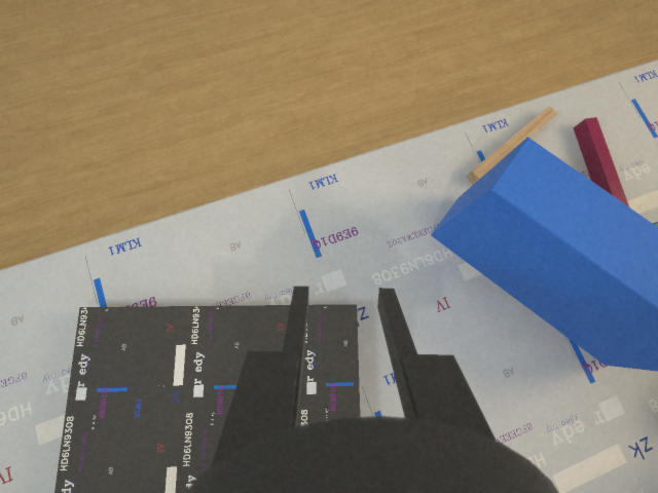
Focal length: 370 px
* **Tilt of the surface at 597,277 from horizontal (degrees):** 90 deg
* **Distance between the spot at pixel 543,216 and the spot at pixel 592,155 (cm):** 18.1 cm
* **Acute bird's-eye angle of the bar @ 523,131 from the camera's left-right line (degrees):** 40 deg
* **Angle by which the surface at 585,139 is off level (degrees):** 89 deg
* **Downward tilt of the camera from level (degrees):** 77 deg
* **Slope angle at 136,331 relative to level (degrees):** 0 deg
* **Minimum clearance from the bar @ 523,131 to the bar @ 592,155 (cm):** 2.4 cm
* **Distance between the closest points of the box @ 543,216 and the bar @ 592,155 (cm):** 6.6 cm
